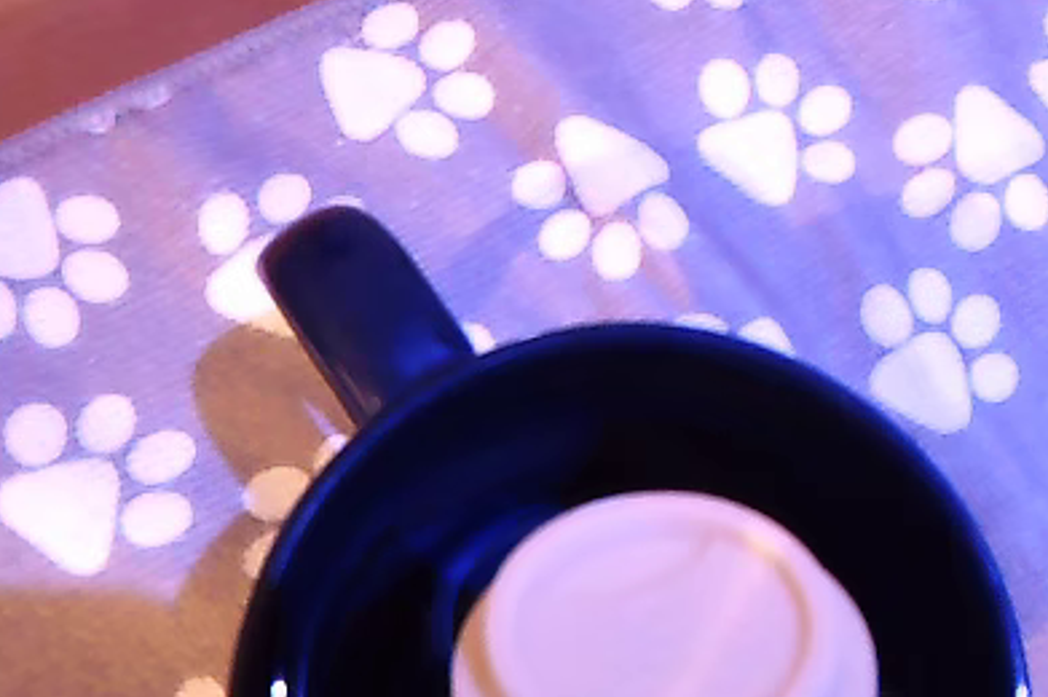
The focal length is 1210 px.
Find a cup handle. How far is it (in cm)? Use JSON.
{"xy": [349, 290], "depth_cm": 14.5}
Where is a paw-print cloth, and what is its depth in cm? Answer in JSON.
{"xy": [1011, 87], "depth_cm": 25.1}
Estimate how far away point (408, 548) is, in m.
0.139
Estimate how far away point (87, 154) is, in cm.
22.9
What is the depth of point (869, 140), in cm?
24.5
